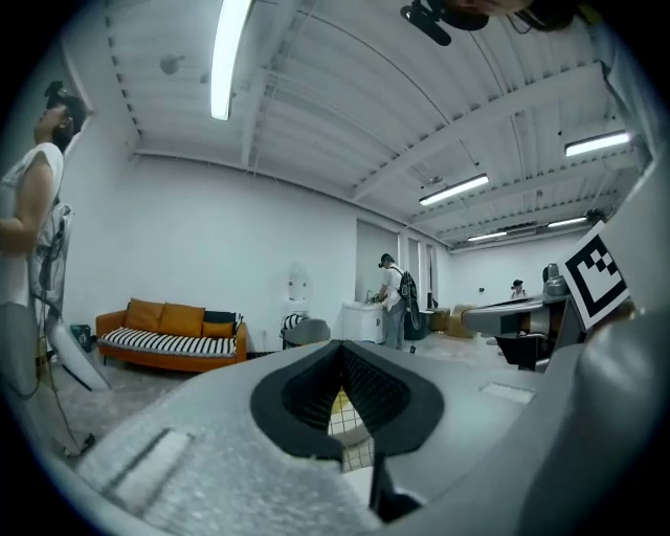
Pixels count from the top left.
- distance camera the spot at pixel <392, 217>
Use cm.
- 347.1 cm
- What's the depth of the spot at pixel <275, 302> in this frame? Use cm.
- 217.4 cm
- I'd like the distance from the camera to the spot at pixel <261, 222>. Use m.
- 2.186 m
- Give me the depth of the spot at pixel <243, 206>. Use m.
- 2.062 m
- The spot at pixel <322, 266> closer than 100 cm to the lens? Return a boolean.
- false
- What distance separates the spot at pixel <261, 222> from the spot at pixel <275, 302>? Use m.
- 1.201 m
